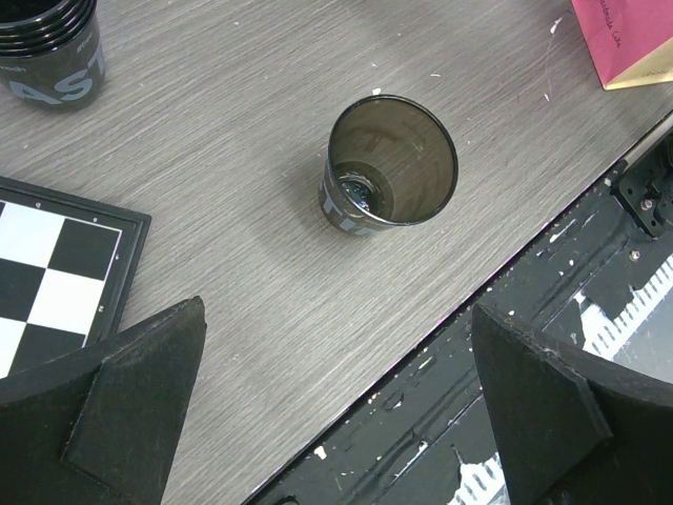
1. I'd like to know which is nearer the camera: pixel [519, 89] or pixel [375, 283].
Pixel [375, 283]
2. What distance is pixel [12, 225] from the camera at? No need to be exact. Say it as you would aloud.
Twenty-nine centimetres
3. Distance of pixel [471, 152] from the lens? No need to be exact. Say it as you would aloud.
Forty-two centimetres
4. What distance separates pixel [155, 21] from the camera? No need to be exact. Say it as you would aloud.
Thirty-six centimetres
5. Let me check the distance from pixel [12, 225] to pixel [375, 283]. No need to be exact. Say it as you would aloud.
Twenty-six centimetres
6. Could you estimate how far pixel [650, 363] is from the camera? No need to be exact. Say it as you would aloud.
Forty-two centimetres
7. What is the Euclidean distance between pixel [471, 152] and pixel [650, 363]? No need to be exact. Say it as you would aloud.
Twenty-six centimetres
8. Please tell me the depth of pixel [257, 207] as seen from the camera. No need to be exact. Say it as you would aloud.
Thirty-six centimetres
